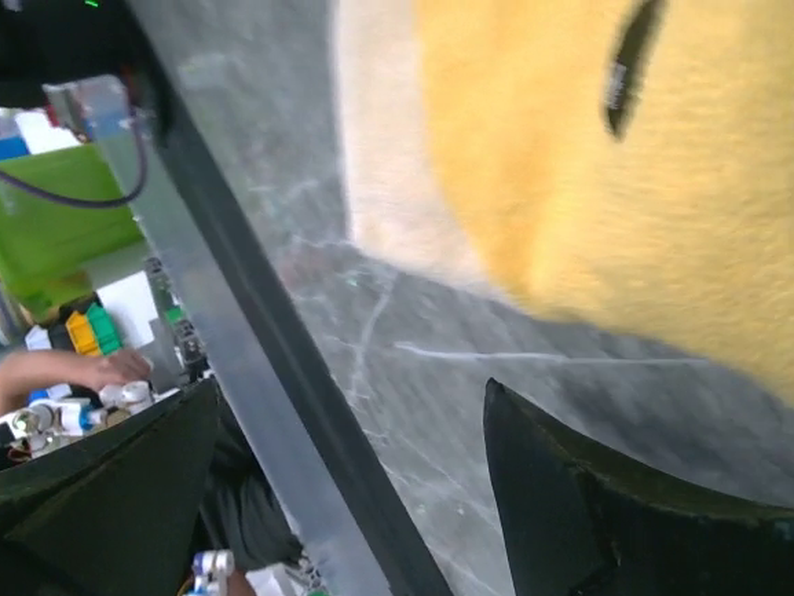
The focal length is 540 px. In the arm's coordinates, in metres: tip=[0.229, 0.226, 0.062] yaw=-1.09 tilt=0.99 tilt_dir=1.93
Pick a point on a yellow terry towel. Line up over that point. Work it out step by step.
Yellow terry towel: at (513, 110)
Where the gripper would land: (491, 321)
Offset right in the picture ~ 0.015 m
Offset up in the picture ~ 0.078 m
Picture right, in the arm's axes = (cos(yaw), sin(yaw)) = (cos(-1.09), sin(-1.09)) = (0.462, -0.887)
Picture up, in the arm's axes = (-sin(yaw), cos(yaw)) = (0.887, 0.462)
Move = offset right * picture right + offset up * picture up = 0.015 * (0.462, -0.887) + 0.078 * (0.887, 0.462) = (0.076, 0.023) m
New position = tip + move = (0.229, 0.226) + (0.076, 0.023) = (0.305, 0.249) m
Distance to move = sqrt(0.076**2 + 0.023**2) = 0.079 m
Lined up before the move (within 0.02 m)? 0.079 >= 0.02, so no
